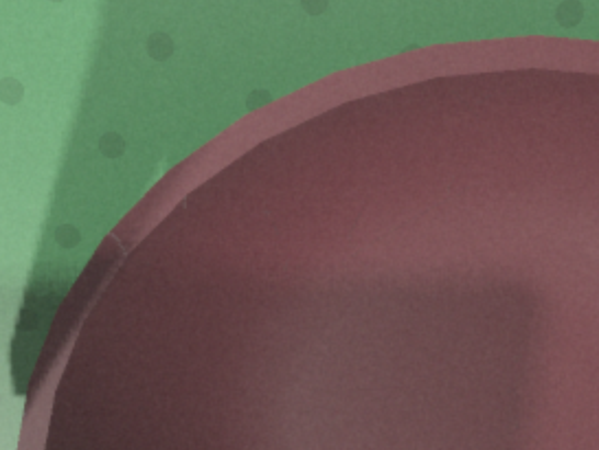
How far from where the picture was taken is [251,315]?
121mm

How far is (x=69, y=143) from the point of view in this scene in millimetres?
120

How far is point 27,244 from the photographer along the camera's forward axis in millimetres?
124

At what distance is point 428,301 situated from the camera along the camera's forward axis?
0.12 m

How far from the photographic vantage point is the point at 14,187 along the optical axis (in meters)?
0.12

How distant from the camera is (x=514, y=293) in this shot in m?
0.12

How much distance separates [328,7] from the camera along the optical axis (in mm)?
116

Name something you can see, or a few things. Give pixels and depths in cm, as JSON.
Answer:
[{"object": "bowl", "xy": [483, 431], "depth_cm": 13.0}]
